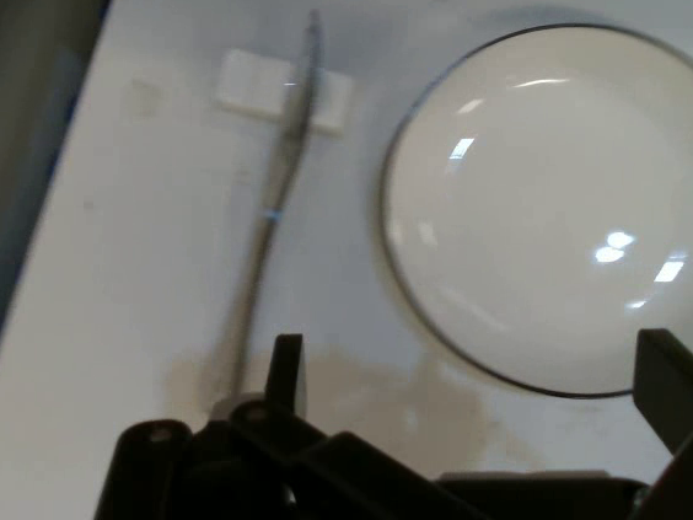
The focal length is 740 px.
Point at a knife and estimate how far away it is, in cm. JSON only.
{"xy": [273, 193], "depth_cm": 41.7}
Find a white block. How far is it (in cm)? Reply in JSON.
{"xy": [259, 87], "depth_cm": 41.0}
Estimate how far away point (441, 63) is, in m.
0.412
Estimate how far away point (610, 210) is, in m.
0.387
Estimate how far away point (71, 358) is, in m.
0.423
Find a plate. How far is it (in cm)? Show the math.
Position in the image: (551, 200)
Edges: (551, 26), (551, 393)
Size in the image = 393 - 26 = 367 px
Actual size ≈ 18.3 cm
Depth = focal length · actual size / size in the image = 740 · 18.3 / 367 = 36.9 cm
